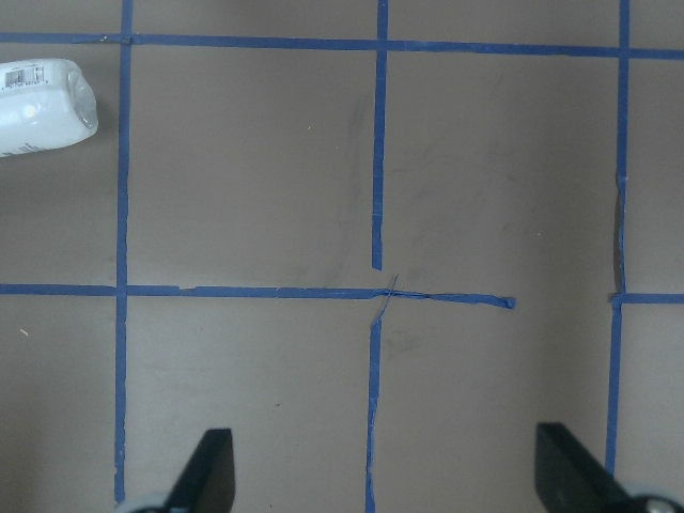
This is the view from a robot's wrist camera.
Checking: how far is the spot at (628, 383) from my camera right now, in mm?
486
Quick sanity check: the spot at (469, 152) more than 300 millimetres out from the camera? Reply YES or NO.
YES
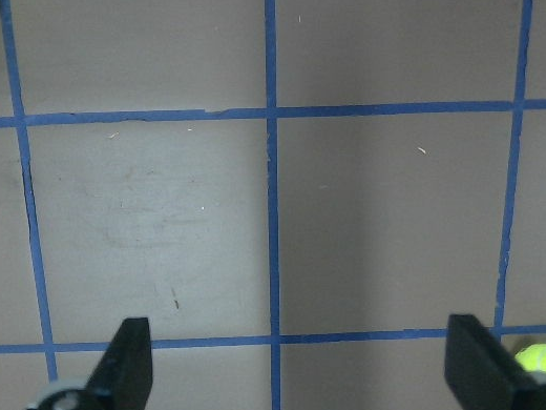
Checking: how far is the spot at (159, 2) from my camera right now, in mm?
452
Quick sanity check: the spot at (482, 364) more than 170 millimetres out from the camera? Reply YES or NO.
NO
